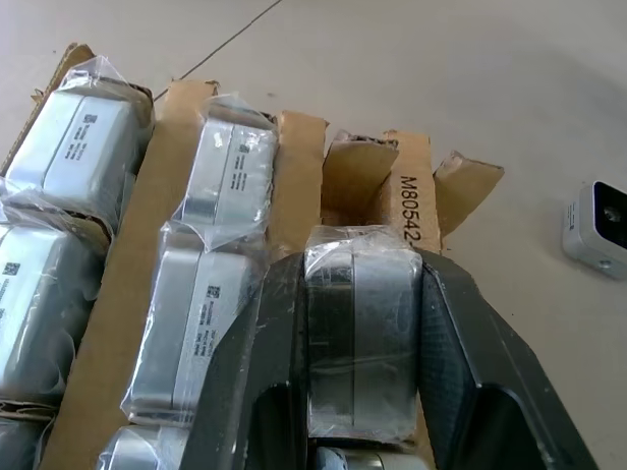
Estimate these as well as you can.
Q1. Camera distance of the spot at pixel (507, 395)?
A1. approx. 5.6cm

Q2. What is the distance between the camera and the spot at pixel (258, 291)?
A2. approx. 7.6cm

Q3. the depth at the spot at pixel (94, 350)?
A3. approx. 9.4cm

Q4. In this picture, how far from the camera is the spot at pixel (129, 433)?
A4. approx. 8.0cm

